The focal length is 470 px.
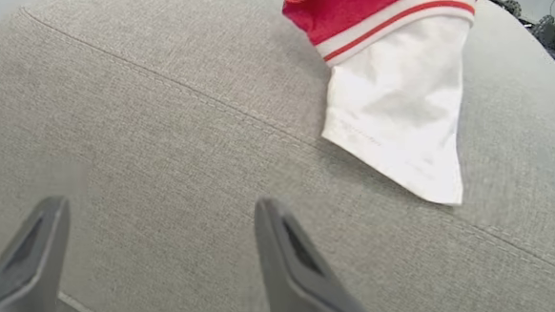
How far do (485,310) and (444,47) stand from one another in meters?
0.147

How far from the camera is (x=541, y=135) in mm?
368

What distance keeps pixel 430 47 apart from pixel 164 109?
6.16 inches

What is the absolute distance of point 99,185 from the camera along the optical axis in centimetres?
30.7

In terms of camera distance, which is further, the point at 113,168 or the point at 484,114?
the point at 484,114

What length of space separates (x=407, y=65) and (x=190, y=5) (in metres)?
0.164

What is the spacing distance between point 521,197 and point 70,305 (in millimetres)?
332

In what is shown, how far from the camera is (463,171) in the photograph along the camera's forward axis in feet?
1.020

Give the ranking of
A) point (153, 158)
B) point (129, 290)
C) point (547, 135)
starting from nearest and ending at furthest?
point (153, 158), point (129, 290), point (547, 135)

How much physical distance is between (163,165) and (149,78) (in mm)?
59

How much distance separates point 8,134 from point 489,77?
1.242 ft

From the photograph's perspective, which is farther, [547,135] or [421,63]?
[547,135]

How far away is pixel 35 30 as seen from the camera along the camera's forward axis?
0.318 meters

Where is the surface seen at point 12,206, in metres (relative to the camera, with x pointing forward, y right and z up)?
(0.338, -0.209, -0.039)

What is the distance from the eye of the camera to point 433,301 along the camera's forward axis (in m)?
0.287

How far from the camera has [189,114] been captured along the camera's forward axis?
29.8 centimetres

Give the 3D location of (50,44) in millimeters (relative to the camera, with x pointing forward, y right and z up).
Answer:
(313, -160, 82)

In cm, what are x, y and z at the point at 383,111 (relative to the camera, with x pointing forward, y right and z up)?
(30.8, 6.1, 2.6)

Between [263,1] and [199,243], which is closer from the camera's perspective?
[199,243]

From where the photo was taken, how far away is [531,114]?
0.392m

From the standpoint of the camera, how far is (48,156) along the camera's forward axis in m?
0.312

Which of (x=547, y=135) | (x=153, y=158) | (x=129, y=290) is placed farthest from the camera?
(x=547, y=135)

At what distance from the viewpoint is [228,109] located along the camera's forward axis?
0.301 meters
